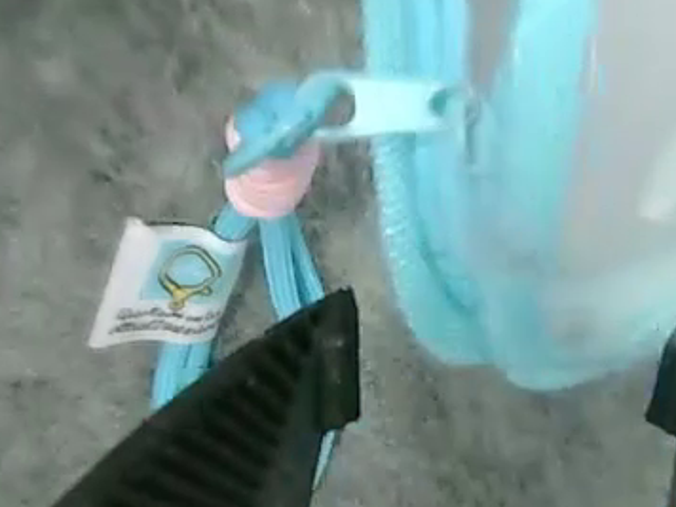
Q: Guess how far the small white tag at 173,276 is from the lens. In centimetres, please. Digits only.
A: 19
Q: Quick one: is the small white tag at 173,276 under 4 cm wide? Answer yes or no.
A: yes
